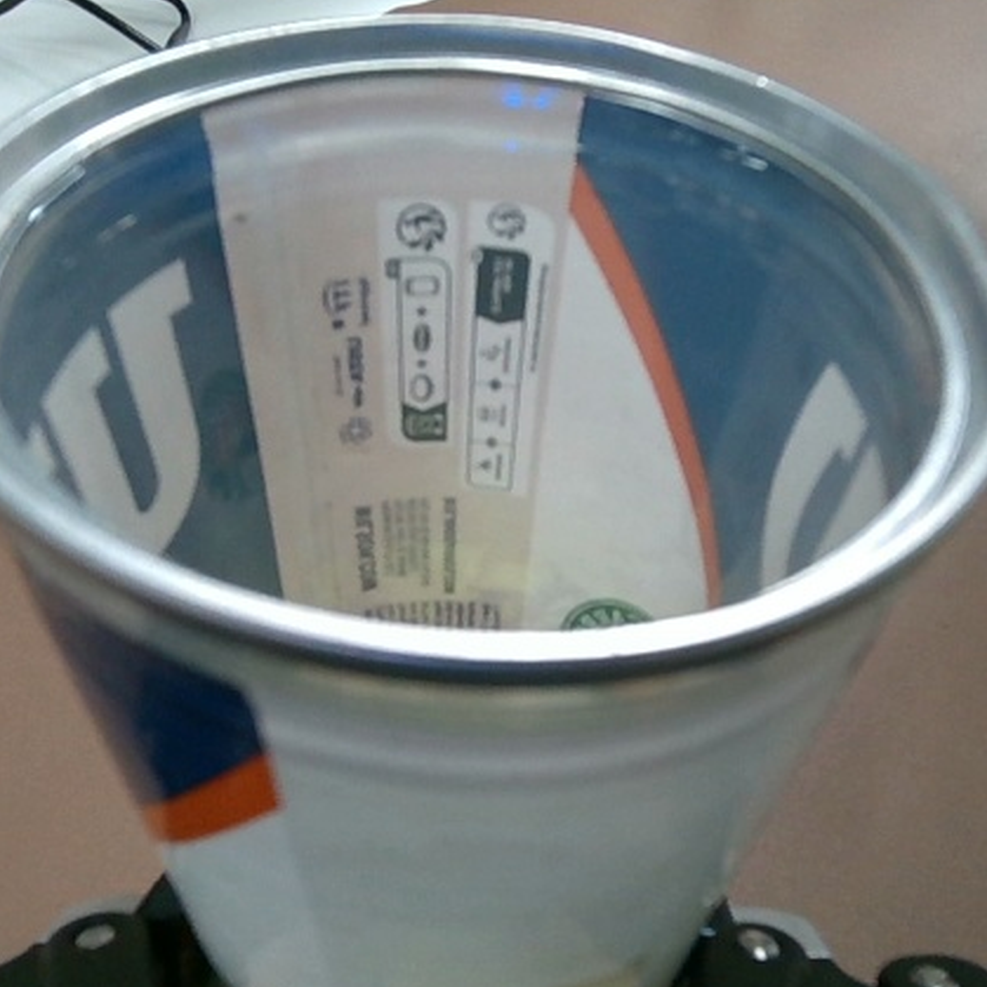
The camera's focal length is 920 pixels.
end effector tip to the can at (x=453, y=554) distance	6 centimeters
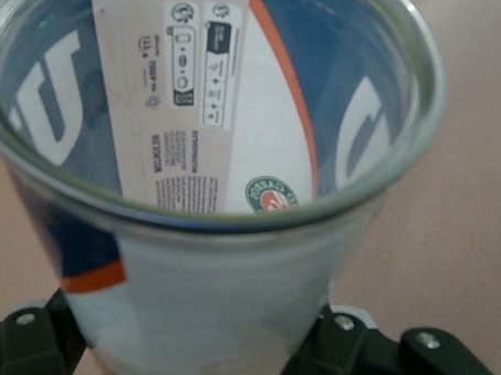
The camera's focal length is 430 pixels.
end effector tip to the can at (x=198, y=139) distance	6 centimeters
